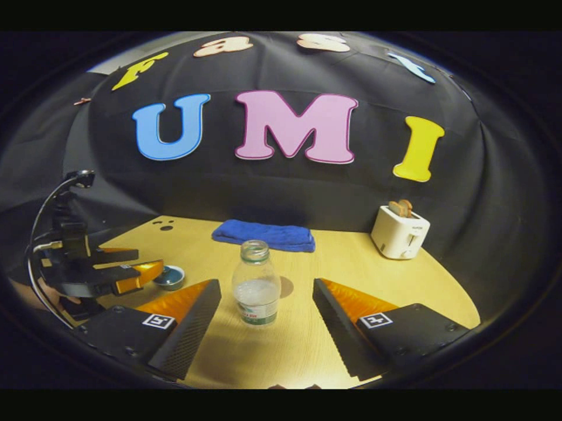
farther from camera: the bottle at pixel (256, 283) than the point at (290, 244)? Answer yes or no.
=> No.
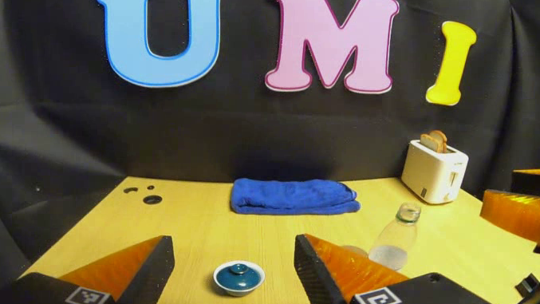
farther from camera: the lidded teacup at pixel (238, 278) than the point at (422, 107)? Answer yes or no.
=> No.
